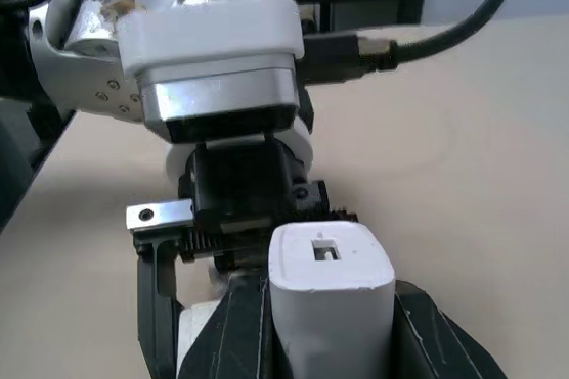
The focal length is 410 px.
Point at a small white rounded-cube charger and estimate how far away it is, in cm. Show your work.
Position in the image: (331, 305)
Edges: (282, 346), (388, 346)
Span in pixels = 388 − 282 = 106 px
Physical span ≈ 1.8 cm
Depth = focal length × physical span ÷ span in pixels = 410 × 1.8 ÷ 106 = 7.0 cm
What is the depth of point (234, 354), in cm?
6.3
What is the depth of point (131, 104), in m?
0.213
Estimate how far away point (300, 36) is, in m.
0.103
